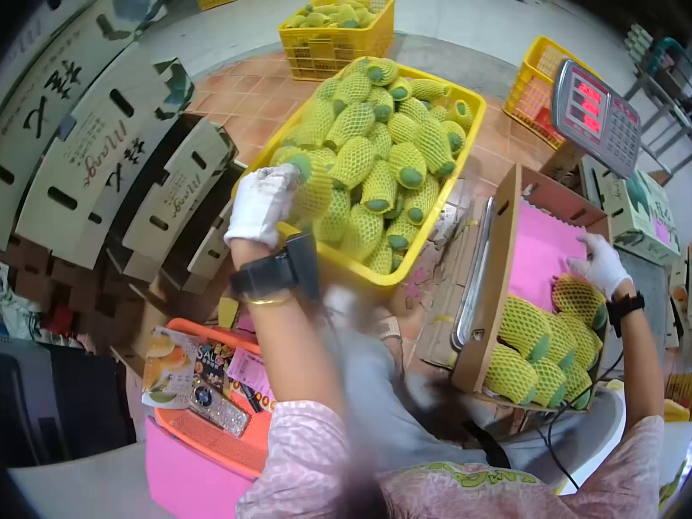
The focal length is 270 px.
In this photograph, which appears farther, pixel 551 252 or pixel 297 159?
pixel 551 252

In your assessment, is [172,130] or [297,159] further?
[172,130]

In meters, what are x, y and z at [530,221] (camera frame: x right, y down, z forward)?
(0.400, -0.083, 0.470)

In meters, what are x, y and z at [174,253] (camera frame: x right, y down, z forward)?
(-0.472, -0.017, 0.618)

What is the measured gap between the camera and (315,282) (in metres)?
0.28

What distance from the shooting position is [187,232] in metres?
0.62

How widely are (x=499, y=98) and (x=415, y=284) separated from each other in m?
0.98

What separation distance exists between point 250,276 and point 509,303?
14.67 inches

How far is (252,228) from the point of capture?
24.0cm

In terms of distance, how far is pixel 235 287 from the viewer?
243 mm

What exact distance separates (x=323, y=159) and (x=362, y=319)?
397mm

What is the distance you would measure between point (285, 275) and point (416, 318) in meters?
0.52

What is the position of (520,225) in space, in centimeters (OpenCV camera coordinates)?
(37.4, -7.4, 47.6)

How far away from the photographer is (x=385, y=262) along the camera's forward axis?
21.23 inches

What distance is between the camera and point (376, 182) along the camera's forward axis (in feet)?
1.61

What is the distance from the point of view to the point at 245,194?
24.5 centimetres

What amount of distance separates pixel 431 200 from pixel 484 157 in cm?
53.5

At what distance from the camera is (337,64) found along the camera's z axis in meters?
0.87

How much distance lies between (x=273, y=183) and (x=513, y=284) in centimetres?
46.9

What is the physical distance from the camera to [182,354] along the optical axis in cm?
51.5
